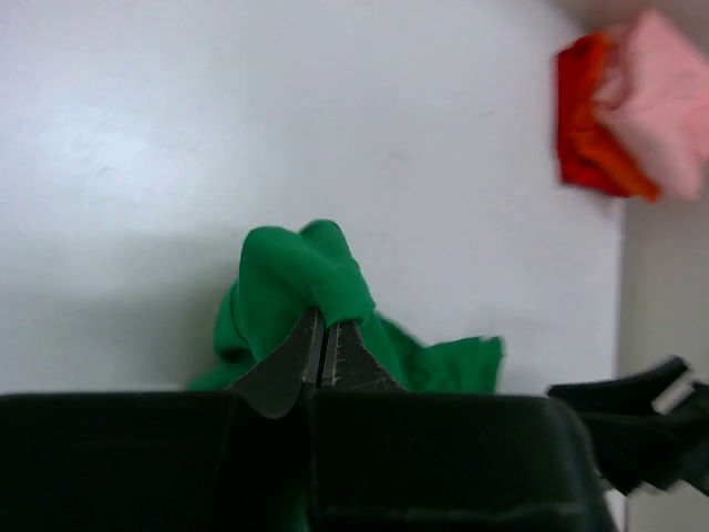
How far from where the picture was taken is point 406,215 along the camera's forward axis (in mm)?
448

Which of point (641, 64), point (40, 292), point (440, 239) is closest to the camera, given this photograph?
point (40, 292)

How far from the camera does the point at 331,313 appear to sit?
0.133 meters

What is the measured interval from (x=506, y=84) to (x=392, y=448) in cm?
61.8

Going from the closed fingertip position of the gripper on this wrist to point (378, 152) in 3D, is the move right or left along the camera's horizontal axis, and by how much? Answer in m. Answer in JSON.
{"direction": "right", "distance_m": 0.037}

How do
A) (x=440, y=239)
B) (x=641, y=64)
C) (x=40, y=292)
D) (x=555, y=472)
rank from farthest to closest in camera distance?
(x=641, y=64) > (x=440, y=239) > (x=40, y=292) > (x=555, y=472)

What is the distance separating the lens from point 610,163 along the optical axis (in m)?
0.622

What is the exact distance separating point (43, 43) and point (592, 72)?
65.2 cm

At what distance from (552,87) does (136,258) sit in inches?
23.87

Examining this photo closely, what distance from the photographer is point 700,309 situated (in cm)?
69.4

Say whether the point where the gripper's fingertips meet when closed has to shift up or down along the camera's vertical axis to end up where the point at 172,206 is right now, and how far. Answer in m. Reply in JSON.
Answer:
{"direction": "up", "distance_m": 0.063}

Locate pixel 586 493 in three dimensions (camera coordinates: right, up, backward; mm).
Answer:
(17, -16, -30)

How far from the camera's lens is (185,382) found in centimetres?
31.9

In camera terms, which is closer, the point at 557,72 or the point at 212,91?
the point at 212,91

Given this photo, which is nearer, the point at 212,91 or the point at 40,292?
the point at 40,292

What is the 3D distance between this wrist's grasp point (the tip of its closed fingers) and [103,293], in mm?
209

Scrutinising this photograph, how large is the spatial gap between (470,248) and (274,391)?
459 millimetres

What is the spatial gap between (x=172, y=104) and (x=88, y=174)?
0.079m

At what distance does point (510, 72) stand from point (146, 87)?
458 mm

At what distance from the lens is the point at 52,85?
10.71 inches

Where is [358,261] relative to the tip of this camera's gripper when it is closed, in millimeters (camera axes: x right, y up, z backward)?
(17, 25, -262)

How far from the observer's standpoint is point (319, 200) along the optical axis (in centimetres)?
38.7

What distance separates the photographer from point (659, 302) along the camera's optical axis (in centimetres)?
74.2

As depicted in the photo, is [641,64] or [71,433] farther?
[641,64]

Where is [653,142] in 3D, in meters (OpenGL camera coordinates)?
(0.416, 0.173, -0.582)

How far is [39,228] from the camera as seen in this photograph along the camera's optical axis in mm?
268

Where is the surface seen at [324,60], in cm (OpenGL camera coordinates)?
(-2.0, 19.1, -39.3)
